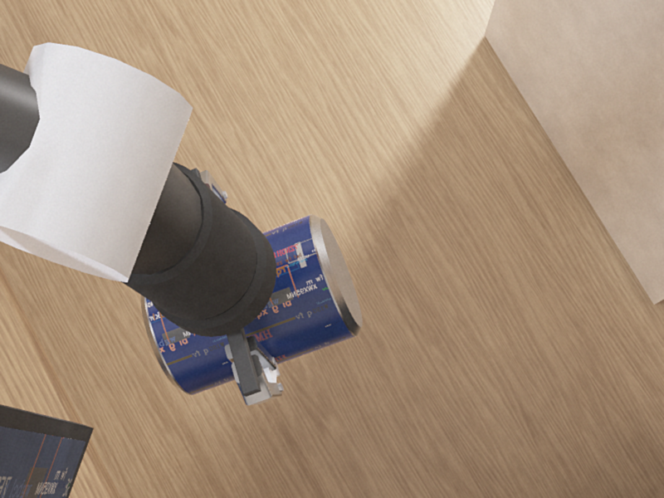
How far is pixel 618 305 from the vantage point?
5.531 ft

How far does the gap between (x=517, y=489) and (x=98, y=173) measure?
1.288 metres

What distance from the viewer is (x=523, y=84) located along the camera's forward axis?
1712mm

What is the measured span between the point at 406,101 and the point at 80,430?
111.2 centimetres

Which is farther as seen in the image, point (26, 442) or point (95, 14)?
point (95, 14)

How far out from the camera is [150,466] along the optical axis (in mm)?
1648

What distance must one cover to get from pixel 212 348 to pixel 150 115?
22.8cm

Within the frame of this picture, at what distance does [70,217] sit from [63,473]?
0.302 m

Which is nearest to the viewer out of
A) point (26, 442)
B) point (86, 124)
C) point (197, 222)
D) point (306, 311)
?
point (86, 124)

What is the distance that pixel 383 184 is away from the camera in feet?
5.652

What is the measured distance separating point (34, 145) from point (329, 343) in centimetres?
26.9

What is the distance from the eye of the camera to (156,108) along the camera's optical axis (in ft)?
1.512

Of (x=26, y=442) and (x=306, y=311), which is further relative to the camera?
(x=306, y=311)

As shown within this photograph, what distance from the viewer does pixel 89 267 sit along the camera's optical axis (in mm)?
479

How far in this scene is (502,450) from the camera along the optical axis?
1648 millimetres

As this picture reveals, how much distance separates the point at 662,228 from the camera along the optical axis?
1496 mm

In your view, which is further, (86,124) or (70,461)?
(70,461)

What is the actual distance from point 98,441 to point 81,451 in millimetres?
950

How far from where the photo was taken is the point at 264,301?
2.022 ft

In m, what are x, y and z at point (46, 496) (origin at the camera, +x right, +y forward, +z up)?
(-0.161, 0.678, -0.140)

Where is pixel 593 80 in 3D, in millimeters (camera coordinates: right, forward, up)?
(316, 1454, 204)

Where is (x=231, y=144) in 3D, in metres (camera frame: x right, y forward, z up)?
(-0.144, 1.736, 0.150)

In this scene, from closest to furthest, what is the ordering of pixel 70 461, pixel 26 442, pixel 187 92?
pixel 26 442, pixel 70 461, pixel 187 92
